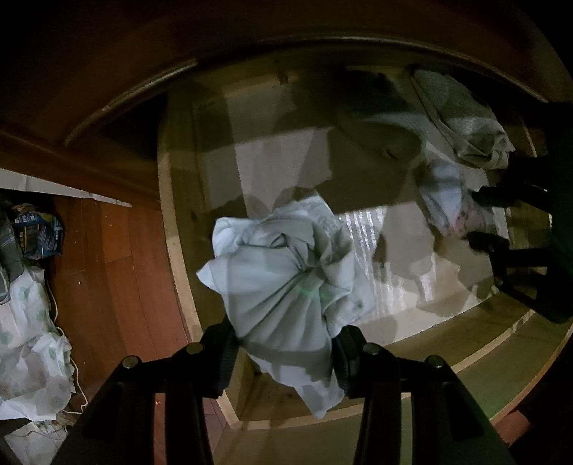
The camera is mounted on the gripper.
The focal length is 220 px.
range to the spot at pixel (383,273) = 0.17 meters
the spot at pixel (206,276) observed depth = 0.10 meters
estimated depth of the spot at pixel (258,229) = 0.10 meters
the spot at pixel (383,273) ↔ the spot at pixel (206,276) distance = 0.14 meters
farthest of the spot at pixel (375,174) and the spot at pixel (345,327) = the spot at pixel (375,174)
